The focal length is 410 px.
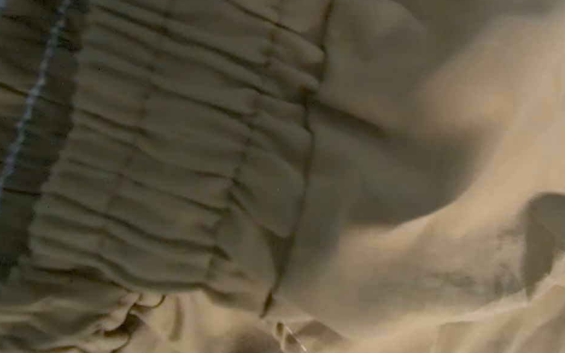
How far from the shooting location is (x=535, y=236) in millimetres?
184

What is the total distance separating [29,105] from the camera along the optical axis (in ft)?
0.37

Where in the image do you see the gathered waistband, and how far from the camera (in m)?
(186, 44), 0.106 m

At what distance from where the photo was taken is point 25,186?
117 mm

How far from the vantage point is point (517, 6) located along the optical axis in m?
0.12

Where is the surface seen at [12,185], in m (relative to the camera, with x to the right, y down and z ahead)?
(-0.064, 0.001, 0.116)

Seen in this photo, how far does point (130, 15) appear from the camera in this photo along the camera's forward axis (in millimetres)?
102

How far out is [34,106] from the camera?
113 millimetres

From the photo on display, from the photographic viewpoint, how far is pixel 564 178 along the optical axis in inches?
7.96

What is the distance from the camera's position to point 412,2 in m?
0.12

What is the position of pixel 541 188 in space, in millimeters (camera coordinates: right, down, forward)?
(134, 7, 190)

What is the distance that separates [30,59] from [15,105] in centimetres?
1.1
